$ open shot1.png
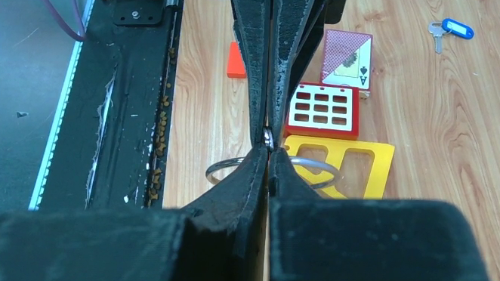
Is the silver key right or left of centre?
right
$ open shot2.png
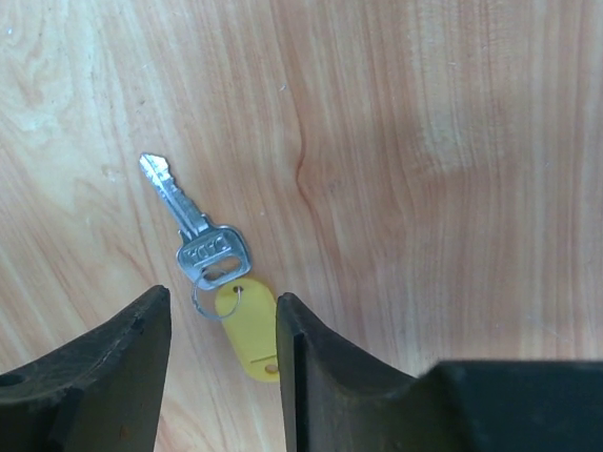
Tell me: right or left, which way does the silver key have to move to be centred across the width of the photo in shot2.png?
right
